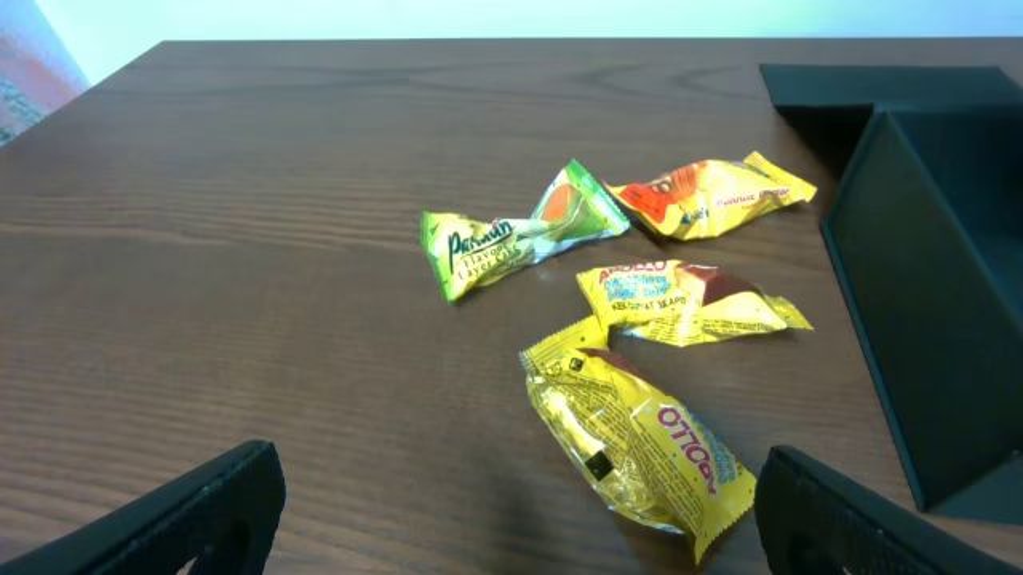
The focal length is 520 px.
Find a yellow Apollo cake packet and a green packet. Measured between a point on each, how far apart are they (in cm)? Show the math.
Yellow Apollo cake packet: pixel (665, 473), depth: about 19.8 cm
Green packet: pixel (477, 249), depth: about 28.9 cm
Difference across the image: about 12.1 cm
Depth difference = 28.9 - 19.8 = 9.1 cm
Total distance = sqrt(difference across the image^2 + depth difference^2) = sqrt(12.1^2 + 9.1^2) = 15.1 cm
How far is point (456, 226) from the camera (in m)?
0.293
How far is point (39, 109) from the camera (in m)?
0.701
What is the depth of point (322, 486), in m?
0.231
